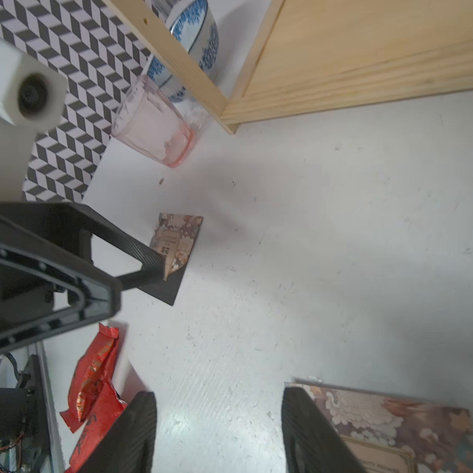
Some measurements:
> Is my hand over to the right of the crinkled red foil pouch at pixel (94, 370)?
yep
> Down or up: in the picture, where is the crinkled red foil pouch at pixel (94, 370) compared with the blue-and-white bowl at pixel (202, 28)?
down
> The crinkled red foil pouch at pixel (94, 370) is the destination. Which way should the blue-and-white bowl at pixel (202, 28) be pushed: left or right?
left
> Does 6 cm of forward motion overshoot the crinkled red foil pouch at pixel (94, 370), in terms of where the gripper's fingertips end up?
nope
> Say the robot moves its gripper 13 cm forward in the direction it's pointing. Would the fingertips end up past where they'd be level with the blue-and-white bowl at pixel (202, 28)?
nope
